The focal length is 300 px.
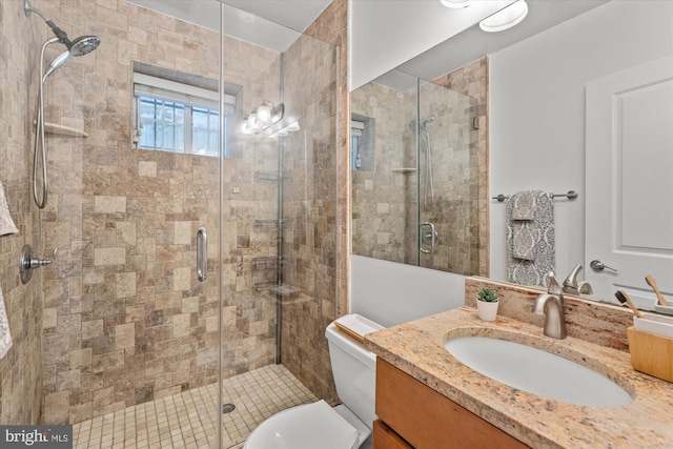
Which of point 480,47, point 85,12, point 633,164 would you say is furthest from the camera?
point 85,12

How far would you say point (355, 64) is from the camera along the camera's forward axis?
1.80 metres

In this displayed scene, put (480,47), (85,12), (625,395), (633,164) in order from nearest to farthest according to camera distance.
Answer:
(625,395) < (633,164) < (480,47) < (85,12)

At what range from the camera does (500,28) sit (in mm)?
1096

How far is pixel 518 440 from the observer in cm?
50

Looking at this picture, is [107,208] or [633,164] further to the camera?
[107,208]

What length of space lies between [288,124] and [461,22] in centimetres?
104

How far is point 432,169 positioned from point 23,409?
2096mm

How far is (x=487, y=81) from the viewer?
1121 mm

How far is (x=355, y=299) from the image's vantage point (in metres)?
1.82

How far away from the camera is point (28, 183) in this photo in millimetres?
1421

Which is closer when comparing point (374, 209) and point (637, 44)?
point (637, 44)

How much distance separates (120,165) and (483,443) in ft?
6.72

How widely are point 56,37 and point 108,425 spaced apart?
2.07 meters

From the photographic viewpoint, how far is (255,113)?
1799 millimetres

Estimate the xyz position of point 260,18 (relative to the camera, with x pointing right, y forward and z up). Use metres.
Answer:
(-0.45, 1.77, 1.21)

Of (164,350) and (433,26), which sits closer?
(433,26)

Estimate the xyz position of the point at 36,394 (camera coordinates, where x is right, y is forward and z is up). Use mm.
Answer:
(-1480, 1488, -840)

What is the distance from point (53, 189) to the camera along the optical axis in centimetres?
155

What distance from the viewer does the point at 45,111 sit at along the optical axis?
152 cm

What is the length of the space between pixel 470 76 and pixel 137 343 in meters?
2.24

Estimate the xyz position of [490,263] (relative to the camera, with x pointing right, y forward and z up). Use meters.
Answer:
(0.57, 1.12, -0.14)

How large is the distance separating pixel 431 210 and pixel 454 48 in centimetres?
68
